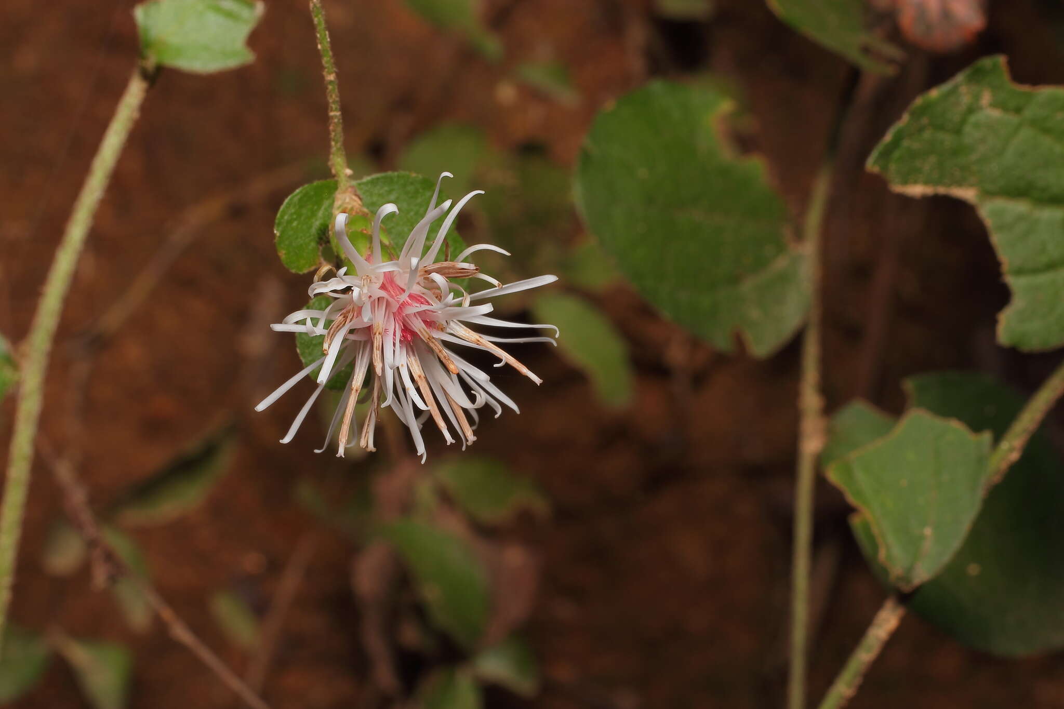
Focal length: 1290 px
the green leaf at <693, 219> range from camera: 128 millimetres
